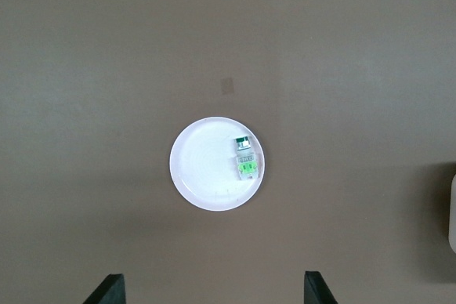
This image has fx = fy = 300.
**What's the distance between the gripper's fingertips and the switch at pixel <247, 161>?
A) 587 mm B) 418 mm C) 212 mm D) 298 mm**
B

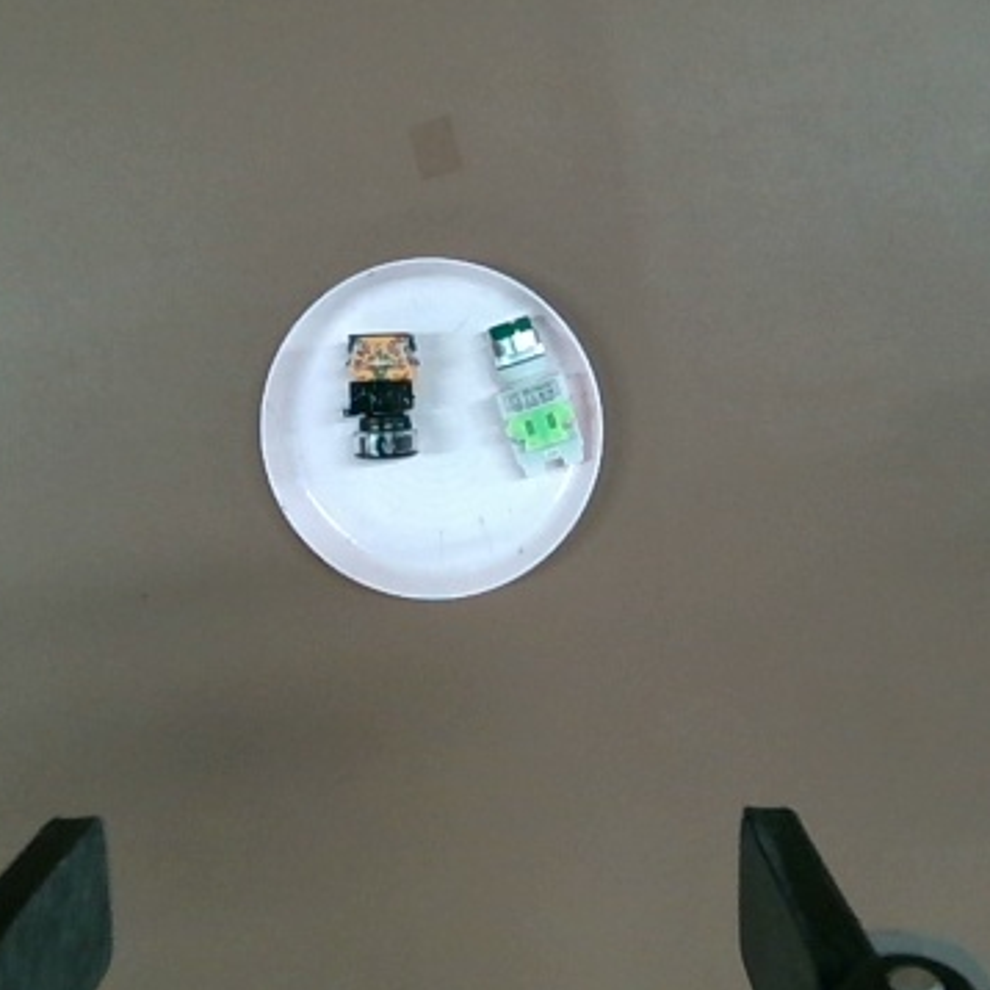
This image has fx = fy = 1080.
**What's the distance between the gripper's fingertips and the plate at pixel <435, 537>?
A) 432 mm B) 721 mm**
A

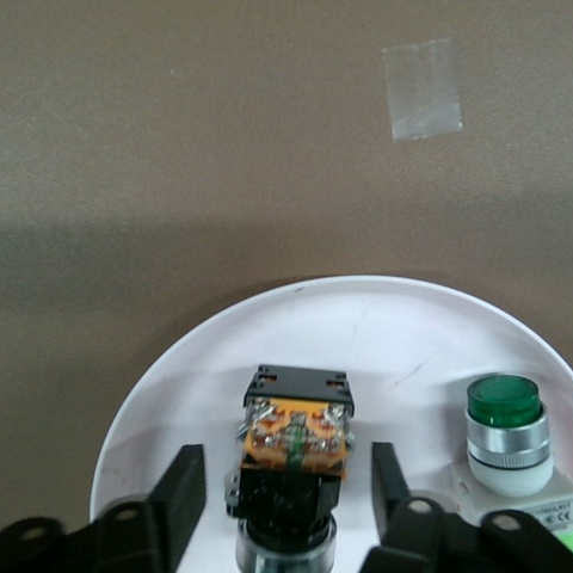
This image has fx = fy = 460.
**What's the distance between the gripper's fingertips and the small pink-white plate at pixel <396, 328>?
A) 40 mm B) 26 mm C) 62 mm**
C

